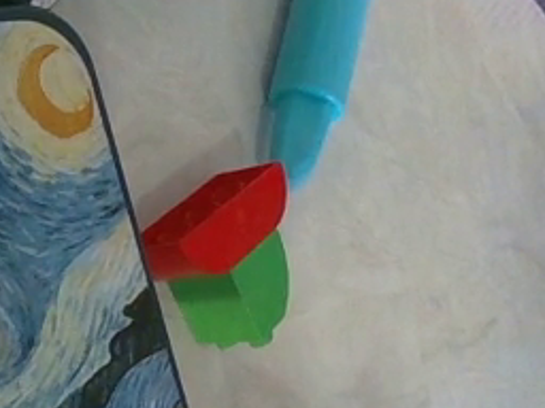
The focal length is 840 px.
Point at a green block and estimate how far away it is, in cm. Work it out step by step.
Location: (237, 307)
Edge pixels: (190, 326), (288, 279)
Span in pixels = √((288 - 190)² + (326 - 279)²) = 109 px
Physical span ≈ 3.9 cm
Distance = focal length × physical span / span in pixels = 840 × 3.9 / 109 = 30.1 cm
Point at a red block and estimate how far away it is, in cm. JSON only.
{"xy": [218, 224], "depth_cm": 27.8}
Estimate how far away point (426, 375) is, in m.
0.441
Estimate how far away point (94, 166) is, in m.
0.184
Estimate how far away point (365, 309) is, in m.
0.401
